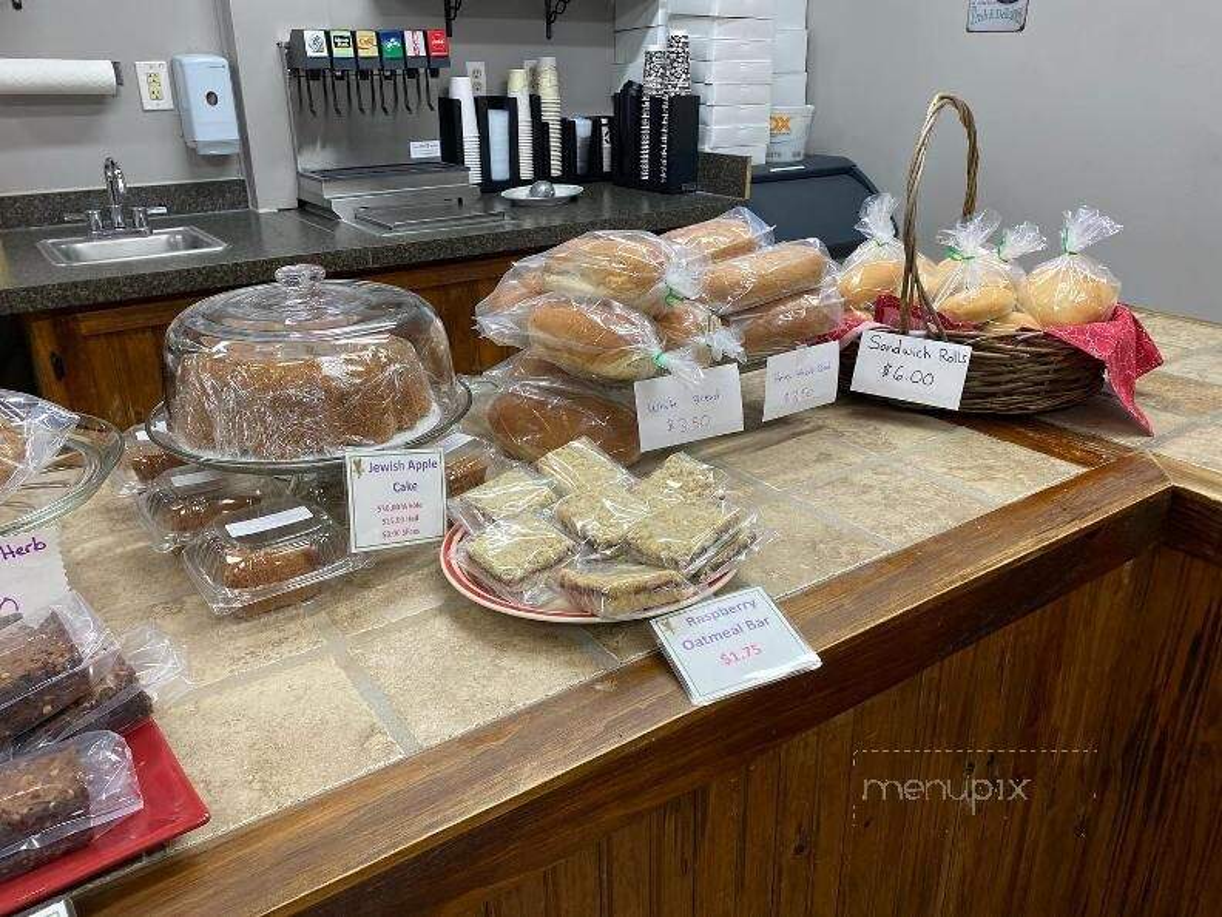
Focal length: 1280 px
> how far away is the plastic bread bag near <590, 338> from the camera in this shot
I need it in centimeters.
137 centimeters
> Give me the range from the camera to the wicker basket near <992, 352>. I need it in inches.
60 inches
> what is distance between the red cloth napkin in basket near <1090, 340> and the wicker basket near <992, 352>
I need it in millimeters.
112 millimeters
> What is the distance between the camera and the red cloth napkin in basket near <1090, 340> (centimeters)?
151 centimeters
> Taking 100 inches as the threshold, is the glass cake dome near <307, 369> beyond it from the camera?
no
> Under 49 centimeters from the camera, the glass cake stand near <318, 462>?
no
